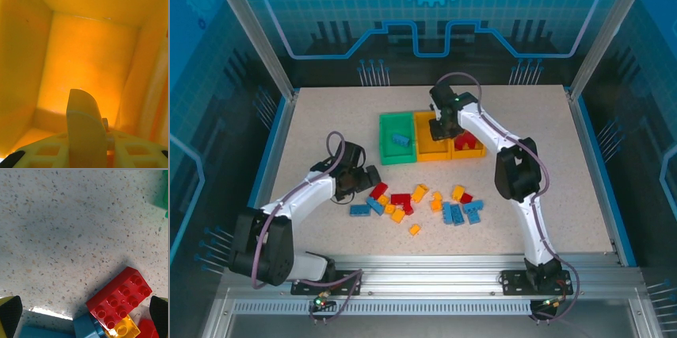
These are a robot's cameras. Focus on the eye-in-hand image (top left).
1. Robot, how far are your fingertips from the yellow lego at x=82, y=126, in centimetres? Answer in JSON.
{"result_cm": 3.1}
